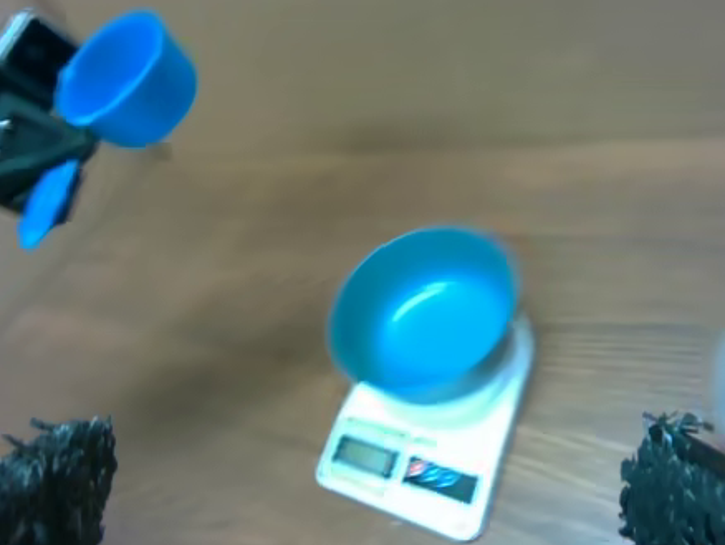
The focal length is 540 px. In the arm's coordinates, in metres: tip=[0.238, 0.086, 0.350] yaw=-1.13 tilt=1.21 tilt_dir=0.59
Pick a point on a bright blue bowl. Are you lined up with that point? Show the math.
Bright blue bowl: pixel (426, 302)
Going straight down, the gripper lands: below the picture
Error right in the picture ≈ -0.077 m
Error up in the picture ≈ 0.293 m
Picture right, in the arm's axes = (cos(yaw), sin(yaw)) = (cos(-1.13), sin(-1.13)) = (0.427, -0.904)
Picture up, in the arm's axes = (-sin(yaw), cos(yaw)) = (0.904, 0.427)
Move = error right · picture right + error up · picture up = -0.077 · (0.427, -0.904) + 0.293 · (0.904, 0.427) = (0.232, 0.195) m
Goal = tip + move = (0.238, 0.086) + (0.232, 0.195) = (0.470, 0.281) m
Distance to move = √(0.232² + 0.195²) = 0.303 m
Lined up (within 0.02 m)? 0.303 ≥ 0.02, so no
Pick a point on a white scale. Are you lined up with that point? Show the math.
White scale: pixel (411, 456)
Going straight down, the gripper lands: below the picture
Error right in the picture ≈ -0.105 m
Error up in the picture ≈ 0.149 m
Picture right, in the arm's axes = (cos(yaw), sin(yaw)) = (cos(-1.13), sin(-1.13)) = (0.427, -0.904)
Picture up, in the arm's axes = (-sin(yaw), cos(yaw)) = (0.904, 0.427)
Move = error right · picture right + error up · picture up = -0.105 · (0.427, -0.904) + 0.149 · (0.904, 0.427) = (0.090, 0.159) m
Goal = tip + move = (0.238, 0.086) + (0.090, 0.159) = (0.328, 0.245) m
Distance to move = √(0.090² + 0.159²) = 0.183 m
Lined up (within 0.02 m)? 0.183 ≥ 0.02, so no
